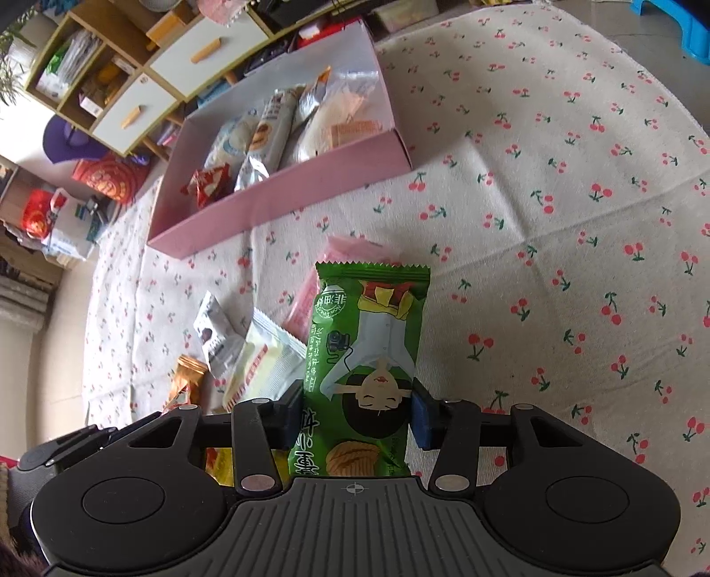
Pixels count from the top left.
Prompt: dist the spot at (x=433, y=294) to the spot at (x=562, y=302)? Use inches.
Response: Estimated: 3.0 in.

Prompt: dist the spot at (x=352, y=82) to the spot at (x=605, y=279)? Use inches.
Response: Estimated: 10.1 in.

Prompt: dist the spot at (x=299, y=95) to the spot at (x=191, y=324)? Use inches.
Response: Estimated: 9.8 in.

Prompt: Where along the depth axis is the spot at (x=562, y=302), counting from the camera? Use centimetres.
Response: Close to 15.6 cm.

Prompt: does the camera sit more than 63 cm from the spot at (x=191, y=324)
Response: Nope.

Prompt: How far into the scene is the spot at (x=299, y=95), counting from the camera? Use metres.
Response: Around 0.285 m.

